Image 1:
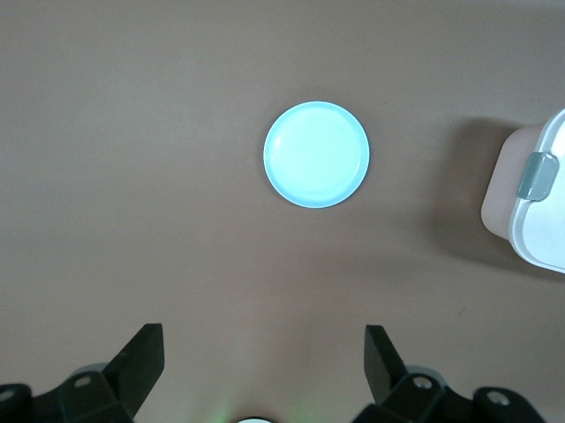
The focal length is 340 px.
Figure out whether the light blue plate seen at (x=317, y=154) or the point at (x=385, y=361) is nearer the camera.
The point at (x=385, y=361).

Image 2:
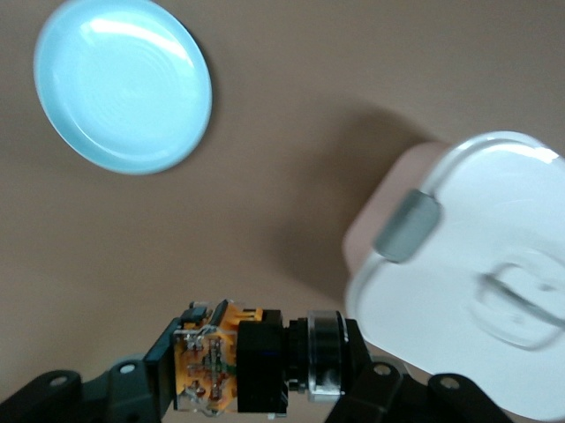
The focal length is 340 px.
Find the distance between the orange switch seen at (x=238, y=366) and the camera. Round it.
0.12 metres.

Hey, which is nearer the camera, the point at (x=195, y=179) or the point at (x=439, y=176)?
The point at (x=439, y=176).

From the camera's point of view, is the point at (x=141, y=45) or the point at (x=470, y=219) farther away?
The point at (x=141, y=45).

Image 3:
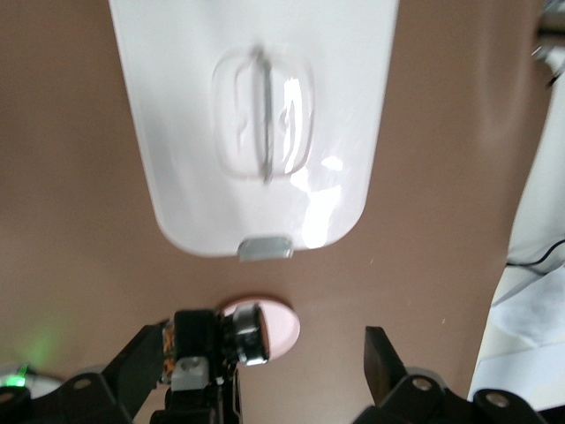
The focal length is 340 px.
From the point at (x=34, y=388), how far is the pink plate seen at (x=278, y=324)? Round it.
0.49 metres.

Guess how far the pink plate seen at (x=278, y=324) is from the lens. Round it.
0.70 metres.

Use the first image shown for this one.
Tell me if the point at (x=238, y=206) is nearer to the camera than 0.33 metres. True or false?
False.

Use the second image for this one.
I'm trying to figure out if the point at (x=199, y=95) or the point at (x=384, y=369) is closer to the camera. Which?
The point at (x=384, y=369).

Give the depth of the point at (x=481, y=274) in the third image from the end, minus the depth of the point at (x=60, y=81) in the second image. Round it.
0.27 metres.

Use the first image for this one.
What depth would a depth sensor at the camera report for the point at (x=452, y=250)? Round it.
0.64 metres.

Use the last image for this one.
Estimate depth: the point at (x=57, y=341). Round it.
0.64 metres.

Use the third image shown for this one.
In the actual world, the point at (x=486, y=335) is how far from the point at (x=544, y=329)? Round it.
0.17 metres.

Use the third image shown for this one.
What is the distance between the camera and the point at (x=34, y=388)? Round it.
0.67 metres.

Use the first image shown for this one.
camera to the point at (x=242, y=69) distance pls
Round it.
0.60 metres.

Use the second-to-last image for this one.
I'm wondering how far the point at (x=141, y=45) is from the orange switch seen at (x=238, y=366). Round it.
0.37 metres.

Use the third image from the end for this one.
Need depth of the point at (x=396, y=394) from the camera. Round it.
0.10 metres.

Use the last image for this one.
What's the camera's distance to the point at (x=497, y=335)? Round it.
0.86 metres.

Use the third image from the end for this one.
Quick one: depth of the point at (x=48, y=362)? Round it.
0.70 metres.

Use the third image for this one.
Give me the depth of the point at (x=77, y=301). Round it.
0.60 metres.

